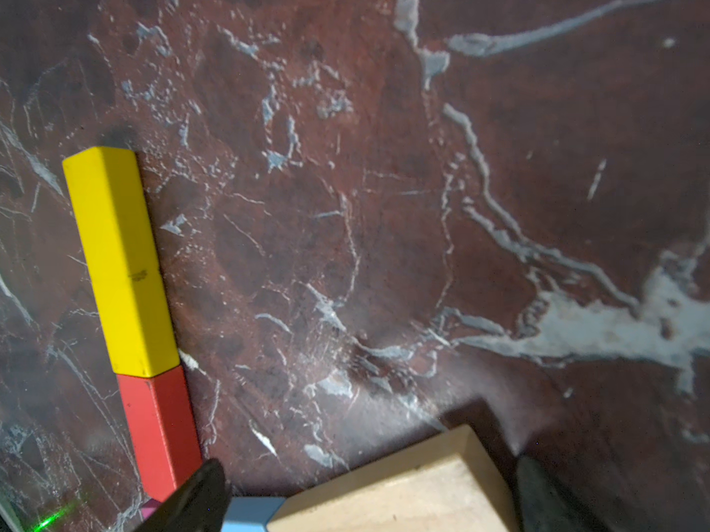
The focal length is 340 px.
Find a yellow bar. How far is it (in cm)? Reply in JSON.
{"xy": [103, 182], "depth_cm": 13.4}
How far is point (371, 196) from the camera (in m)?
0.10
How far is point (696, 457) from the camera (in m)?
0.08
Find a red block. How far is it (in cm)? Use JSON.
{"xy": [160, 420], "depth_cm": 14.9}
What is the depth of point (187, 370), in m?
0.16
